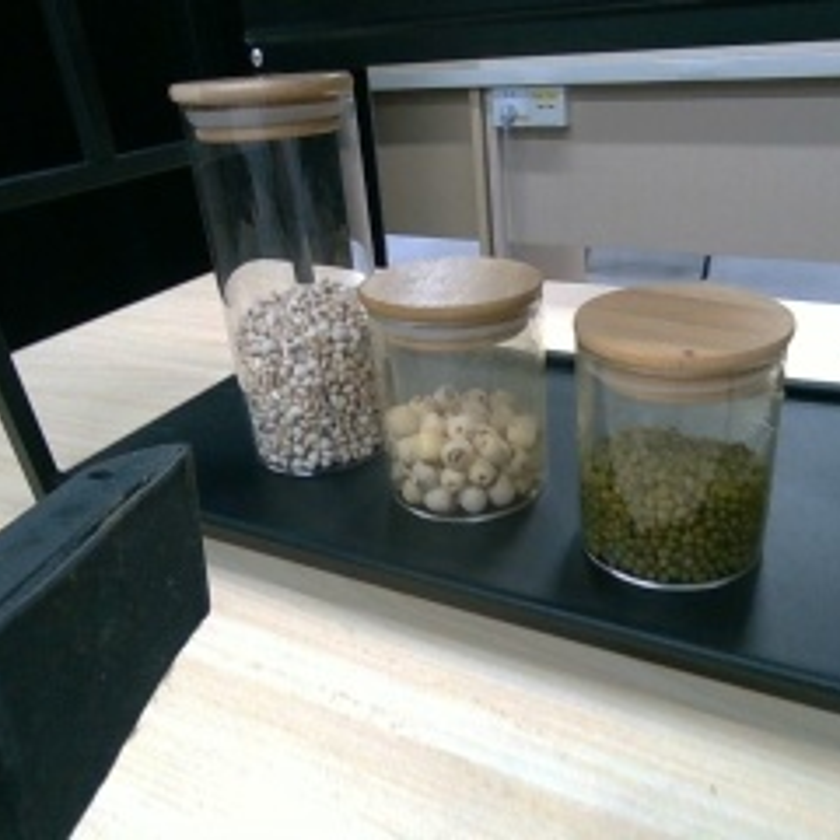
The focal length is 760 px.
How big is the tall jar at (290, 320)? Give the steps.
True span ~ 16.5 cm
Edges: (260, 77), (309, 473)
Span in the image = sqrt((309 - 260)**2 + (473 - 77)**2) = 399 px
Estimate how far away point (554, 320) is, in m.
0.538
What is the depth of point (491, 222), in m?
1.901
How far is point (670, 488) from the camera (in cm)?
24.6
